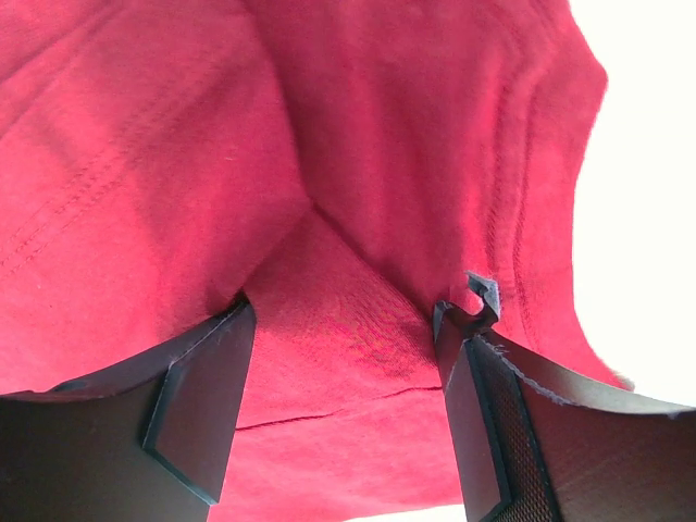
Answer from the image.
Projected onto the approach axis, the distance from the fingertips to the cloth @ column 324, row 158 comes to 2 cm.
